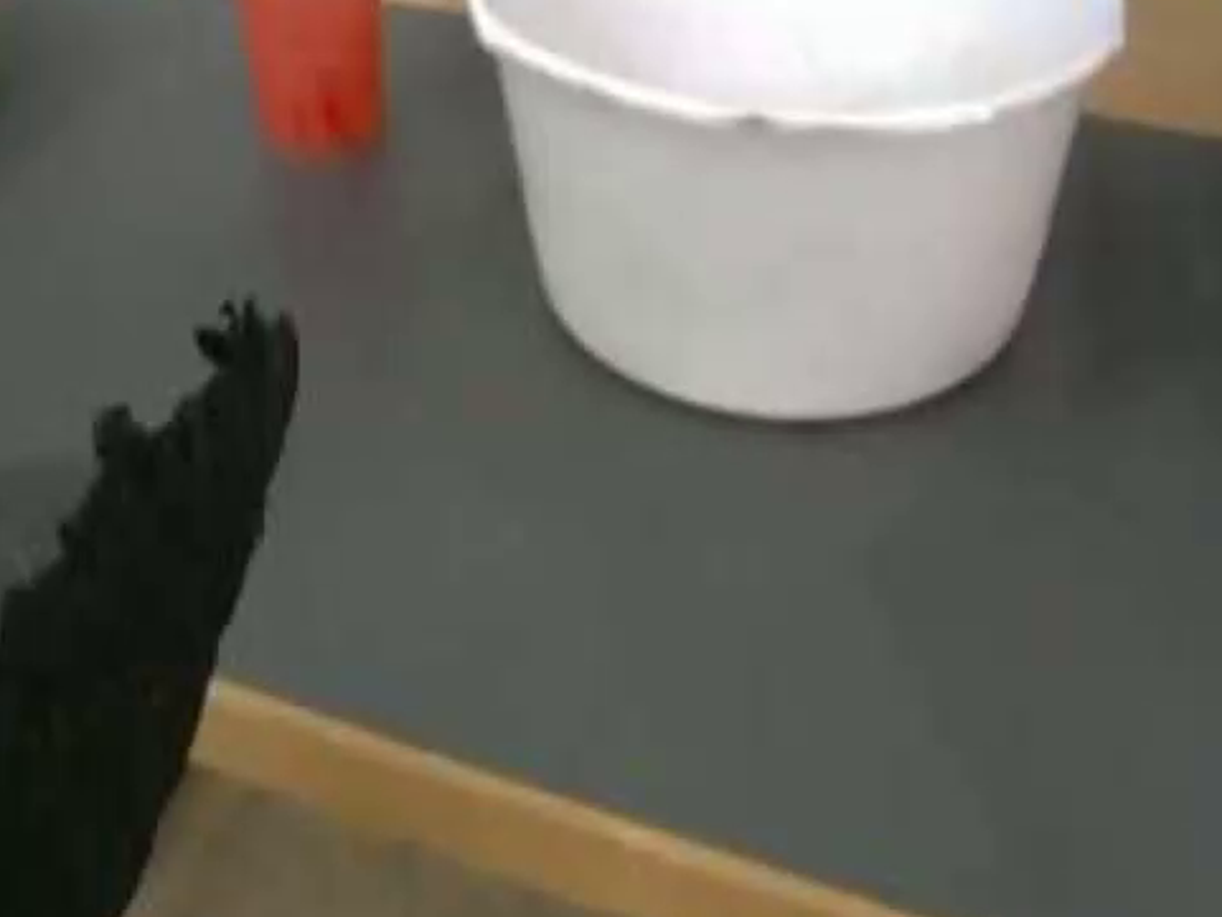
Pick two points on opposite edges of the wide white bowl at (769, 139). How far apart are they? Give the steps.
Actual size ≈ 18.5 cm
Endpoints: (511, 139), (1073, 139)
Size in the image = 1073 - 511 = 562 px
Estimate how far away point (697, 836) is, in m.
0.304
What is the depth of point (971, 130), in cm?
35.9
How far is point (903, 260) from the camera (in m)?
0.383
